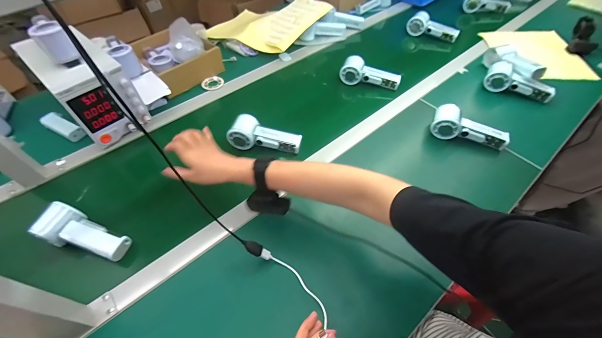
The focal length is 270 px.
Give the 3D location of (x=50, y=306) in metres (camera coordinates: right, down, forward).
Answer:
(-0.314, 0.173, 0.343)

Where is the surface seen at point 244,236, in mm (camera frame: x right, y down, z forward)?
(-94, 112, 452)

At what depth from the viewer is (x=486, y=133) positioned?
0.586 metres

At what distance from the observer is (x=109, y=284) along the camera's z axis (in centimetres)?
81.6

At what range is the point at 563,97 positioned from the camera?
674mm

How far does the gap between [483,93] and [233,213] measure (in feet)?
2.546

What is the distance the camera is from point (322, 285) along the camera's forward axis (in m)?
0.437

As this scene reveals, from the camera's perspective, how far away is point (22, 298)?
310mm

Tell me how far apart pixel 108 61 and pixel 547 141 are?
1195 millimetres

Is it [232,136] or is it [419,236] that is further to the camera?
[232,136]

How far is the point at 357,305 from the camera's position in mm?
422

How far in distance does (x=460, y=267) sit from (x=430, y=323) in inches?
13.39

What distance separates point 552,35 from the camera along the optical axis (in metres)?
0.811

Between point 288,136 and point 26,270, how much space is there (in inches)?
29.74

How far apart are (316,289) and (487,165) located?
49.2 centimetres

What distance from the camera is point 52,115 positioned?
0.635 meters

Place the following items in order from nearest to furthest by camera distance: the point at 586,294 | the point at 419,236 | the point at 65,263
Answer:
the point at 586,294
the point at 419,236
the point at 65,263

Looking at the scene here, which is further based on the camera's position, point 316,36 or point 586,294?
point 316,36

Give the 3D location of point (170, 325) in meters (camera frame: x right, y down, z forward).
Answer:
(-0.186, 0.224, 0.392)

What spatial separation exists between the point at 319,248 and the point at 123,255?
33.0 centimetres

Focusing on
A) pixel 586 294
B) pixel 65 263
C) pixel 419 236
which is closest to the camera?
pixel 586 294

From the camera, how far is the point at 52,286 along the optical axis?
0.738 m

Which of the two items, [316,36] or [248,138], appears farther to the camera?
[316,36]
